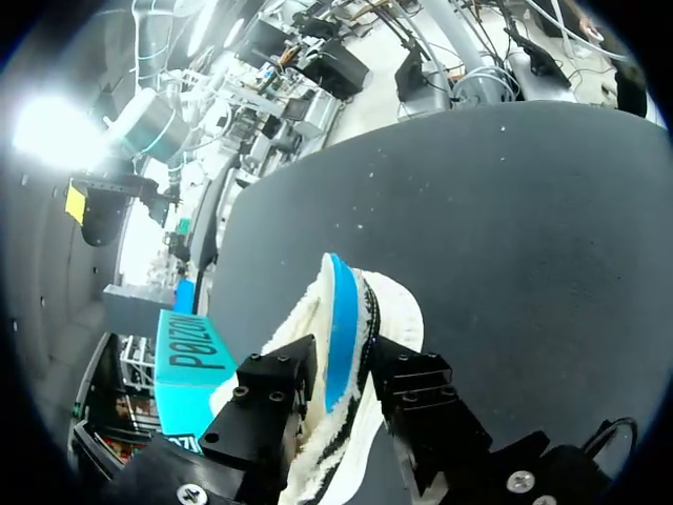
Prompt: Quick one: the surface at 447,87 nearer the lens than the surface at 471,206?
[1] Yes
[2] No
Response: 2

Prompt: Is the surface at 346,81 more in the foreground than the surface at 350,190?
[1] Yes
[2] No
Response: 2

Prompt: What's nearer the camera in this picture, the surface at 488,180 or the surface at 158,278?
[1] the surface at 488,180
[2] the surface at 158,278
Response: 1

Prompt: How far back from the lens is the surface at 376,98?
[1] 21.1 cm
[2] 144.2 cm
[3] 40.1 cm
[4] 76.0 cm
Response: 2

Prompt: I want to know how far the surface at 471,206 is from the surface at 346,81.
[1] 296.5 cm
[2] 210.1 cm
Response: 2

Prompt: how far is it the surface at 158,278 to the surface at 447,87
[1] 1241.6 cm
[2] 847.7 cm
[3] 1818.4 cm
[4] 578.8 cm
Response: 4

